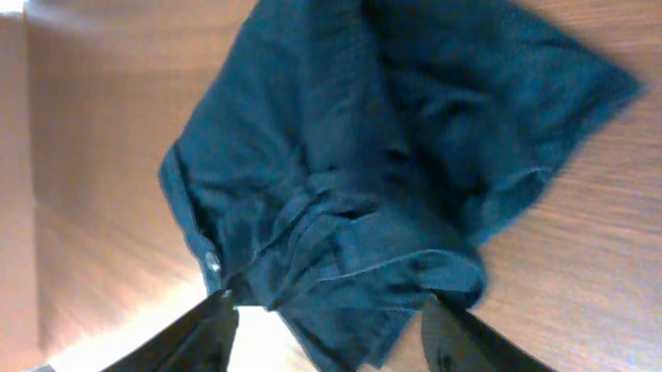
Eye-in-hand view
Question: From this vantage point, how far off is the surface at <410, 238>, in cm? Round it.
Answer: Approximately 19 cm.

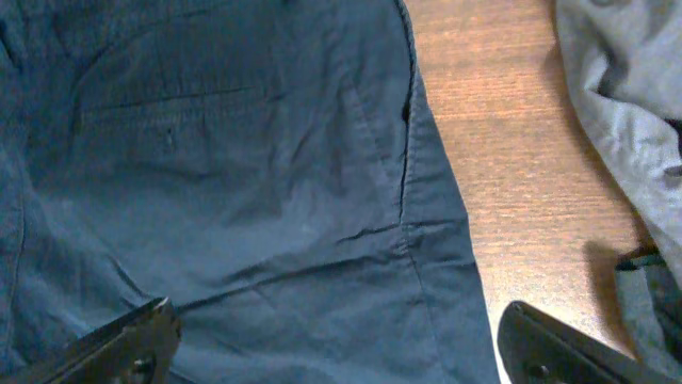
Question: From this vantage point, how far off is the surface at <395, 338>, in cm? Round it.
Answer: Approximately 24 cm.

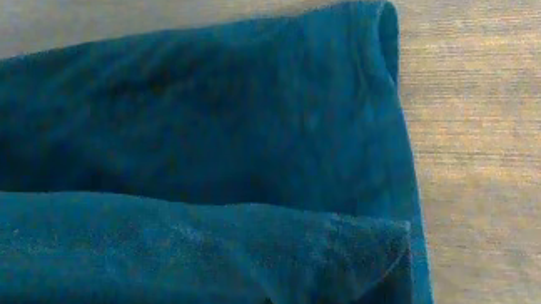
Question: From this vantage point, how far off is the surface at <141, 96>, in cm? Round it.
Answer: Approximately 25 cm.

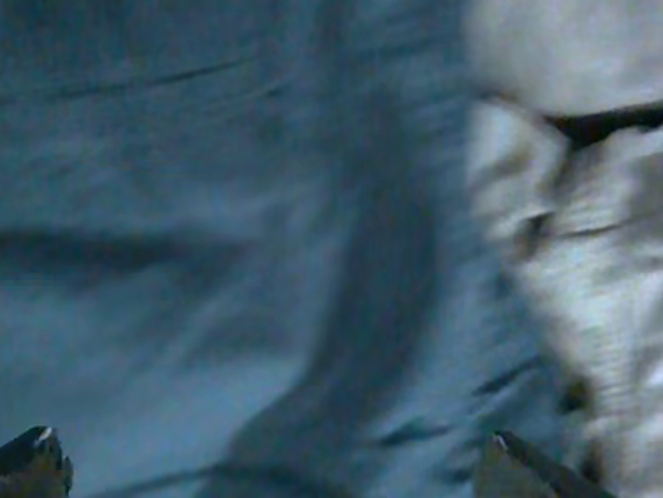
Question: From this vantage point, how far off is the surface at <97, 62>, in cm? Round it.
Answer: Approximately 21 cm.

